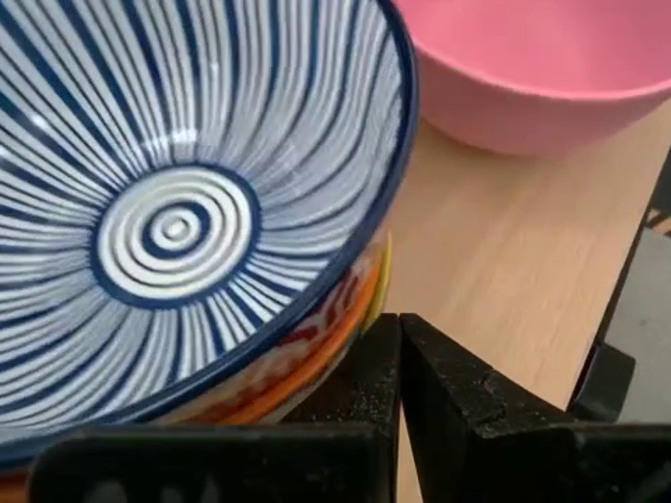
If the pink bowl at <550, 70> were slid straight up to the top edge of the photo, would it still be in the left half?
no

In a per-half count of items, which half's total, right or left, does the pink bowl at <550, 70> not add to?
left

